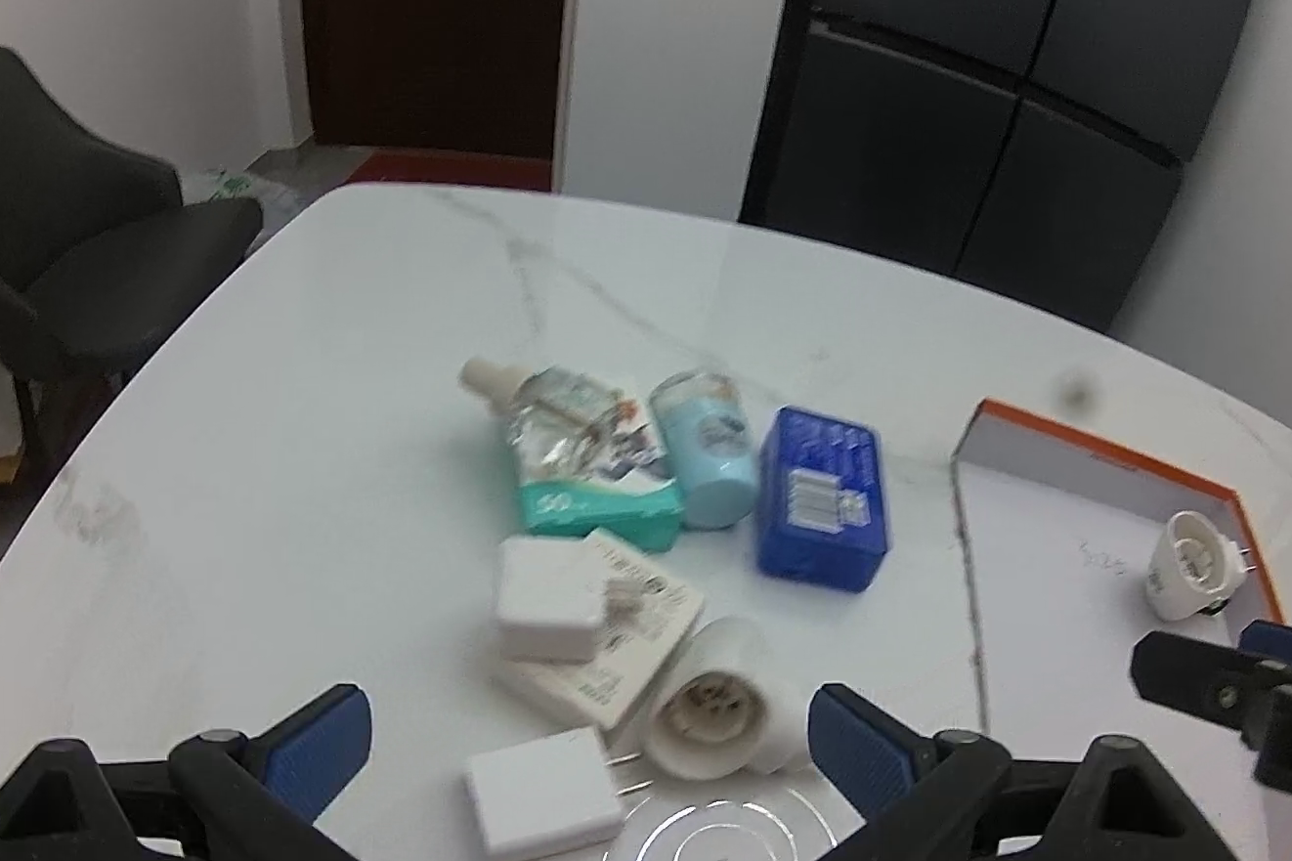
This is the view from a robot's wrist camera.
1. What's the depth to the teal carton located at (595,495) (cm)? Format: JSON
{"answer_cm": 32.4}
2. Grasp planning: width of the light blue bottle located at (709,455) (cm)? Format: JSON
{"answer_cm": 4.4}
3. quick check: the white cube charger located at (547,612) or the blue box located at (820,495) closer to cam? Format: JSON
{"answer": "white cube charger"}
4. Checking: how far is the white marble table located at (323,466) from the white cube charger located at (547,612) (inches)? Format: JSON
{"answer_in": 6.8}
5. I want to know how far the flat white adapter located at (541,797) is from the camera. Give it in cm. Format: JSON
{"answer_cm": 24.3}
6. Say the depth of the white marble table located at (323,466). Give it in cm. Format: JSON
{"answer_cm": 36.1}
